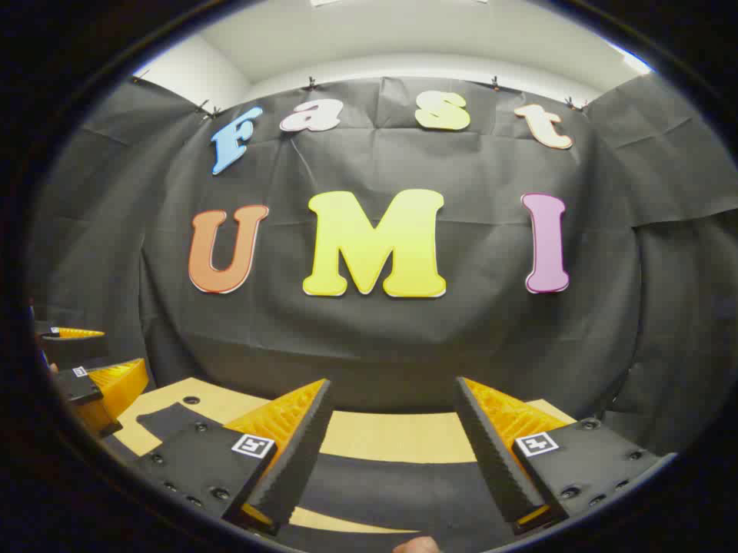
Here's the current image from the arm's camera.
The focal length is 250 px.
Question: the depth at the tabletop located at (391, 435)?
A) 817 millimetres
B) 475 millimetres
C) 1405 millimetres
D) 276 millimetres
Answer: B

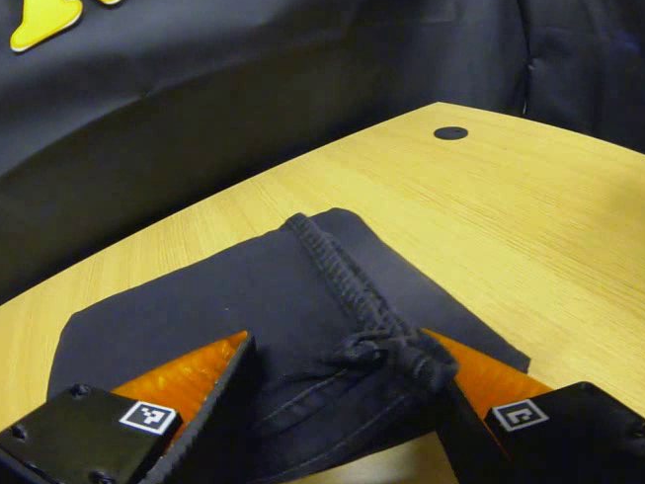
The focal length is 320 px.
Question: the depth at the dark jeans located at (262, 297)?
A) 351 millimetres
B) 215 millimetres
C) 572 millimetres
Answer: B

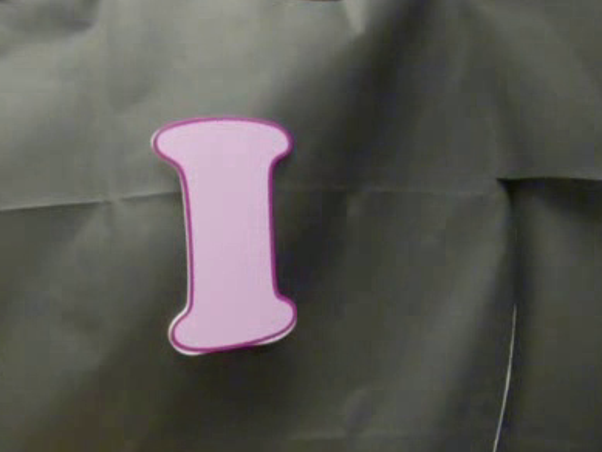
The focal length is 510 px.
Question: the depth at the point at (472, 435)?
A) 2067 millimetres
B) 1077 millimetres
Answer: B

